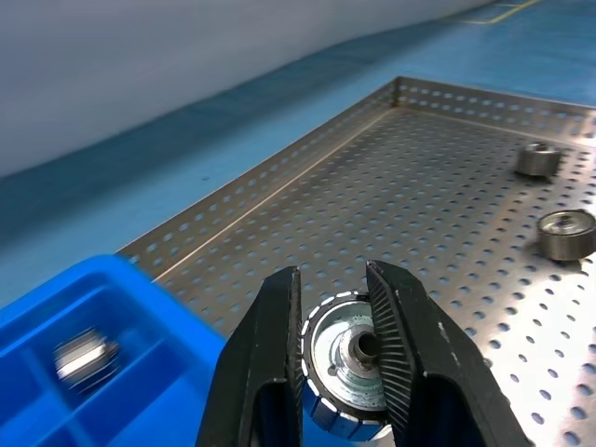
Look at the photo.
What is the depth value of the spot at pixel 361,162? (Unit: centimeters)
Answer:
39.9 centimeters.
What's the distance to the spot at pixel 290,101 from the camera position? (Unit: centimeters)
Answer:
54.7 centimeters.
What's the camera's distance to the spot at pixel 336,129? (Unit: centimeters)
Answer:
40.9 centimeters.
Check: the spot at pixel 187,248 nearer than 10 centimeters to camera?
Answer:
No.
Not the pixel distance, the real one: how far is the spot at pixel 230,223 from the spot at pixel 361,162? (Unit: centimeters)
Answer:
16.2 centimeters.
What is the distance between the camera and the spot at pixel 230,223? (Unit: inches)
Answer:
12.9 inches.
